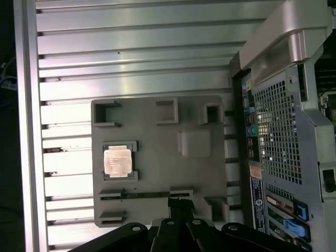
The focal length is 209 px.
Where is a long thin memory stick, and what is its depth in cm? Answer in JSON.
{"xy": [142, 194], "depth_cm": 33.5}
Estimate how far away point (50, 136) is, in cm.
34.5
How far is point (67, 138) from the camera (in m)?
0.345
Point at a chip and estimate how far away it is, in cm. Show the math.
Pixel: (116, 160)
Opposite edges: (117, 144), (118, 177)
Size in the image = sqrt((118 - 117)^2 + (177 - 144)^2) = 33 px
Actual size ≈ 5.1 cm
Depth = focal length * actual size / size in the image = 209 * 5.1 / 33 = 32.3 cm
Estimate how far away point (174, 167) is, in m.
0.341
